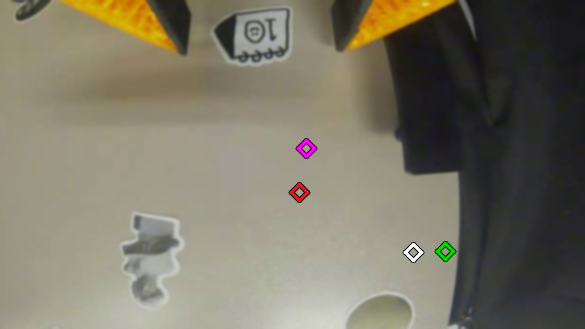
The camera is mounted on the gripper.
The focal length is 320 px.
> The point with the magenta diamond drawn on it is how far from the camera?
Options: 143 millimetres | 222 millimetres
143 millimetres
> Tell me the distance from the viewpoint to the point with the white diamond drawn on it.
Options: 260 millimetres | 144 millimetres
144 millimetres
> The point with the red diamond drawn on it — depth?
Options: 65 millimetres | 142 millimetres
142 millimetres
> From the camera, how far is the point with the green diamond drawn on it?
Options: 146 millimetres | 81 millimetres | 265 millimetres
146 millimetres
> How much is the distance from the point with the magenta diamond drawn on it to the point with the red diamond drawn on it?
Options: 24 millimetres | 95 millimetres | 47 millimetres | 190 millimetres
24 millimetres
